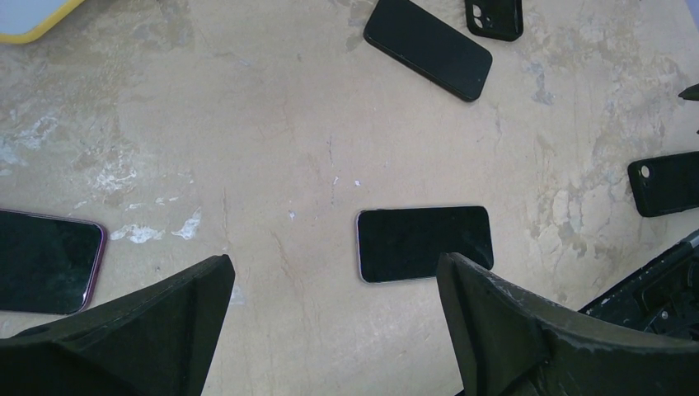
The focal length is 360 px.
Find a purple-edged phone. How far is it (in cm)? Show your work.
Location: (52, 247)
Endpoints: (46, 313), (53, 217)
Size in the image = √((53 − 46)² + (313 − 217)²) = 96 px
True size ≈ 7.0 cm
Distance = focal length × true size / size in the image = 360 × 7.0 / 96 = 26.2 cm
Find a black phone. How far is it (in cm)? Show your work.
Location: (404, 235)
Endpoints: (421, 208), (428, 276)
Size in the image = √((428 − 421)² + (276 − 208)²) = 68 px
True size ≈ 6.7 cm
Distance = focal length × true size / size in the image = 360 × 6.7 / 68 = 35.5 cm
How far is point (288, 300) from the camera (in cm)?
31.3
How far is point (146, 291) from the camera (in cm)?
10.1
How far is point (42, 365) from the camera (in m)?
0.06
